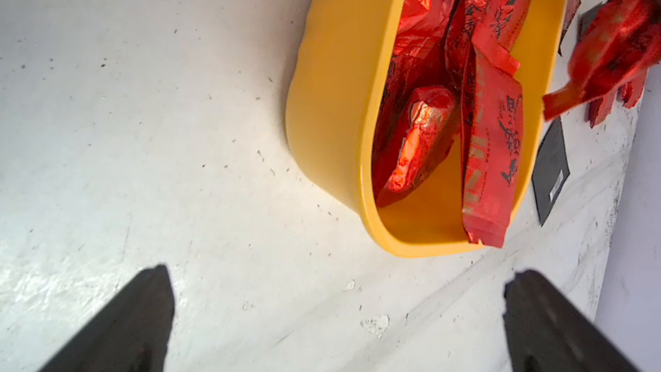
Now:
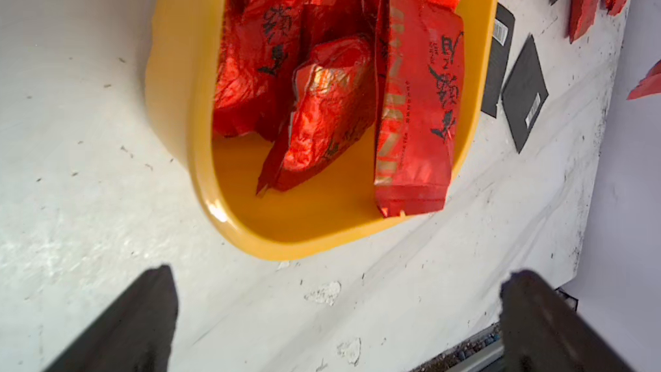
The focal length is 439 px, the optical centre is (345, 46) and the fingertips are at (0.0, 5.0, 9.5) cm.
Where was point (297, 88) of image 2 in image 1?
[409, 118]
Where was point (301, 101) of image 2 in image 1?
[410, 130]
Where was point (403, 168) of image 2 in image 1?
[482, 202]
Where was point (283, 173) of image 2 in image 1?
[384, 190]
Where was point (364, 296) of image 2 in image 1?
[406, 336]
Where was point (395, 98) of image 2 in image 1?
[479, 140]
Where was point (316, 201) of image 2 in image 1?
[410, 219]
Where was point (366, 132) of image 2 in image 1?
[440, 169]
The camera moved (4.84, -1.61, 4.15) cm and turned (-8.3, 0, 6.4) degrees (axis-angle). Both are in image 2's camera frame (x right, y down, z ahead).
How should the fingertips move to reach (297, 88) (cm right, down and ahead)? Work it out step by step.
In image 1: (409, 118)
Lens distortion: small
With the camera's turn undone = (409, 118) rotated by (8.3, 0, -6.4) degrees = (412, 46)
Parallax in x = 412 - 297 = 115 px
Pixels from centre = 412 - 345 = 67 px
Depth = (focal length × move right - pixels from centre × move ahead) / parallax = (439 × 4.84 - 67 × 4.15) / 115 = (2124.76 - 278.05) / 115 = 1846.71 / 115 = 16.1 cm
Right of the camera = (x - centre x) × depth / focal length = (297 - 345) × 16.1 / 439 = -1.8 cm
Down from the camera = (y - centre y) × depth / focal length = (88 - 46) × 16.1 / 439 = 1.5 cm
Offset = (right, down, depth) - fingertips = (-1.8, 1.5, 16.1) - (0.0, 5.0, 9.5) = (-1.8, -3.5, 6.6) cm
Between the fingers? no
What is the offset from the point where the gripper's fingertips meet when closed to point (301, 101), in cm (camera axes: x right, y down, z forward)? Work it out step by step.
In image 1: (410, 130)
Lens distortion: small
With the camera's turn undone = (410, 130) rotated by (8.3, 0, -6.4) degrees = (414, 58)
Parallax in x = 414 - 301 = 113 px
Pixels from centre = 414 - 345 = 69 px
Depth = (focal length × move right - pixels from centre × move ahead) / parallax = (439 × 4.84 - 69 × 4.15) / 113 = (2124.76 - 286.35) / 113 = 1838.41 / 113 = 16.3 cm
Right of the camera = (x - centre x) × depth / focal length = (301 - 345) × 16.3 / 439 = -1.6 cm
Down from the camera = (y - centre y) × depth / focal length = (101 - 46) × 16.3 / 439 = 2.0 cm
Offset = (right, down, depth) - fingertips = (-1.6, 2.0, 16.3) - (0.0, 5.0, 9.5) = (-1.6, -3.0, 6.8) cm
Between the fingers? no
